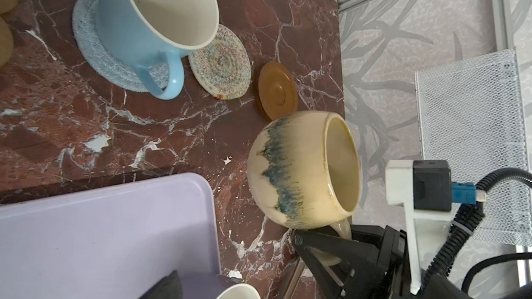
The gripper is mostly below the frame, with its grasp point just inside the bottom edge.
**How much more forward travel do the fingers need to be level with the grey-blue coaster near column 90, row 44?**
20.8 cm.

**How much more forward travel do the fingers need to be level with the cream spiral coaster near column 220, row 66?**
32.3 cm.

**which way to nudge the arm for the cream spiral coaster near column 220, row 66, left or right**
Left.

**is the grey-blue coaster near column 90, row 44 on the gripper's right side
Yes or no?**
No.

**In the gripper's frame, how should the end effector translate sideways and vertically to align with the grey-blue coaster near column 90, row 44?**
Left by 20.7 cm, up by 5.8 cm.

